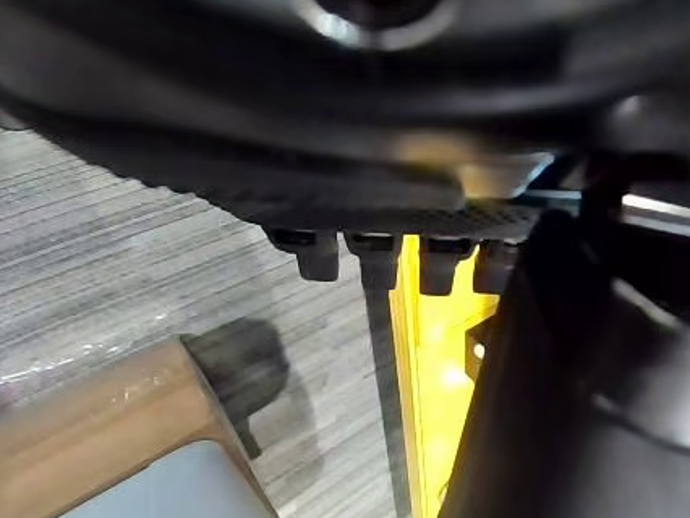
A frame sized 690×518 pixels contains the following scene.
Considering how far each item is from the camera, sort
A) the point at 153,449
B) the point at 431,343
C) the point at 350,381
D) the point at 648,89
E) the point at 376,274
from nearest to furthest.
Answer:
the point at 648,89
the point at 376,274
the point at 153,449
the point at 431,343
the point at 350,381

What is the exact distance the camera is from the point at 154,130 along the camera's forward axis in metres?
0.06

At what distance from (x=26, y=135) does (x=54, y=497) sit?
417mm

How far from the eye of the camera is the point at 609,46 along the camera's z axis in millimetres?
43

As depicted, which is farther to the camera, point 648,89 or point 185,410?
point 185,410

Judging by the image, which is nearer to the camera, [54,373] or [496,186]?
[496,186]

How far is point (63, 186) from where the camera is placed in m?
0.65

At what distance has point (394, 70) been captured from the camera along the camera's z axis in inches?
1.93

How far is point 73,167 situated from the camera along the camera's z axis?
64.8 centimetres

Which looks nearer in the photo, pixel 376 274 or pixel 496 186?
pixel 496 186

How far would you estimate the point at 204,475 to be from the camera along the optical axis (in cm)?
57.5

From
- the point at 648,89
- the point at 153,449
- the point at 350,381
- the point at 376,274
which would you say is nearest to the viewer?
the point at 648,89

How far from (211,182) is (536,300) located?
0.04 meters

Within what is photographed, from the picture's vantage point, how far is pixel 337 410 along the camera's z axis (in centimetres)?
115.1

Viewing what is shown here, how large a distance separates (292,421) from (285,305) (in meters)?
0.33

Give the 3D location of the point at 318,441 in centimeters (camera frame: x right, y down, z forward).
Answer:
(-6.6, 44.8, 116.9)

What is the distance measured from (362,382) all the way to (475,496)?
1128 mm

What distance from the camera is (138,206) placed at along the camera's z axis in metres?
0.70

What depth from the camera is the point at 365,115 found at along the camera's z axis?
52mm

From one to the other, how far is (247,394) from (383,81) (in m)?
0.98

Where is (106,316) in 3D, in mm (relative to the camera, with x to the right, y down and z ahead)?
(-335, 87, 750)

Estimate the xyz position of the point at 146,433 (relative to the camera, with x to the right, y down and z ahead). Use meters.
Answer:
(-0.250, 0.225, 0.645)

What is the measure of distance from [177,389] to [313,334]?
1.118 feet
